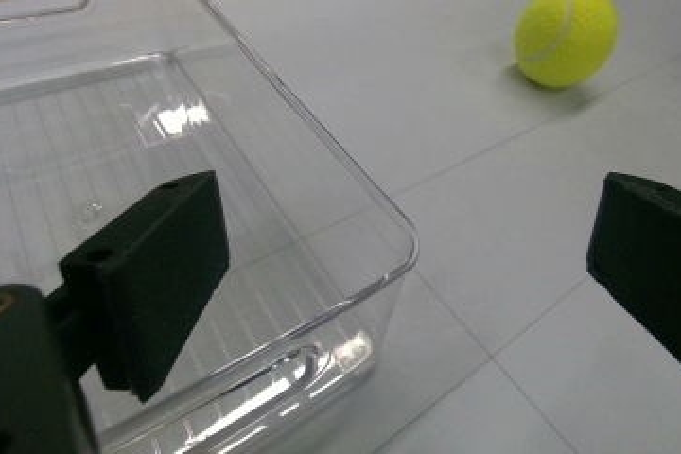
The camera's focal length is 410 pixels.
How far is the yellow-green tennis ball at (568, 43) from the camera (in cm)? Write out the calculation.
Actual size ≈ 6.2 cm
Edges: (515, 43), (613, 43)
Apparent size = 613 − 515 = 98 px
Distance = focal length × actual size ÷ apparent size = 410 × 6.2 ÷ 98 = 25.9 cm
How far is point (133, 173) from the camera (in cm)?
20.4
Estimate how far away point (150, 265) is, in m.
0.07
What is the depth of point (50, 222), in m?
0.18
